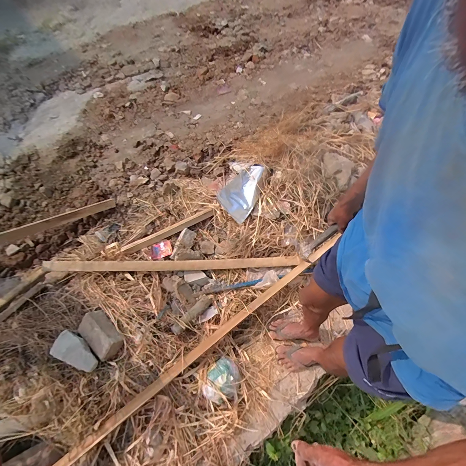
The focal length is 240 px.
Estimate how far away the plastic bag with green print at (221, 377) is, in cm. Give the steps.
Edges: (221, 357), (221, 403)
Real size ≈ 19.9 cm
Apparent size = 403 − 357 = 46 px
Distance = focal length × real size ÷ apparent size = 240 × 19.9 ÷ 46 = 103.8 cm
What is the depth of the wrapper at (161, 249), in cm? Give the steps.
Edges: (150, 255), (172, 246)
Real size ≈ 13.6 cm
Apparent size = √((172 − 150)² + (255 − 246)²) = 24 px
Distance = focal length × real size ÷ apparent size = 240 × 13.6 ÷ 24 = 136.0 cm
